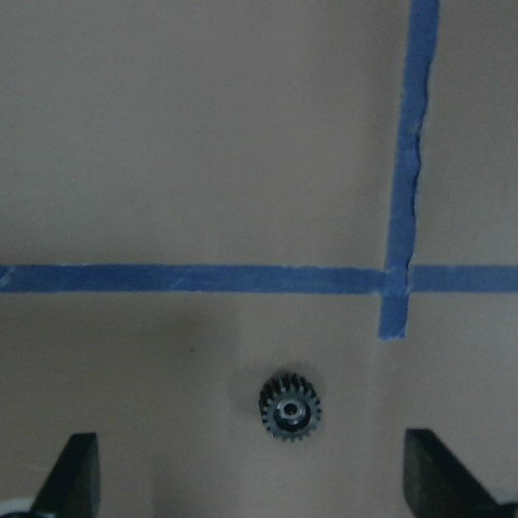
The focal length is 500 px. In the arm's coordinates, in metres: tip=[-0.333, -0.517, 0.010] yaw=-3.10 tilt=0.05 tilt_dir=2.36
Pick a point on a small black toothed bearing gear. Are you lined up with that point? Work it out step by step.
Small black toothed bearing gear: pixel (288, 399)
Spot straight below the gripper: (240, 404)
Gap right in the picture ≈ 0.016 m
Gap up in the picture ≈ 0.004 m
Picture right, in the arm's axes = (cos(yaw), sin(yaw)) = (cos(-3.10), sin(-3.10)) = (-0.999, -0.042)
Picture up, in the arm's axes = (-sin(yaw), cos(yaw)) = (0.042, -0.999)
Move = gap right × picture right + gap up × picture up = 0.016 × (-0.999, -0.042) + 0.004 × (0.042, -0.999) = (-0.016, -0.005) m
Target = tip + move = (-0.333, -0.517) + (-0.016, -0.005) = (-0.349, -0.522) m
Distance to move = √((-0.016)² + (-0.005)²) = 0.017 m
Lined up (within 0.02 m)? 0.017 < 0.02, so yes
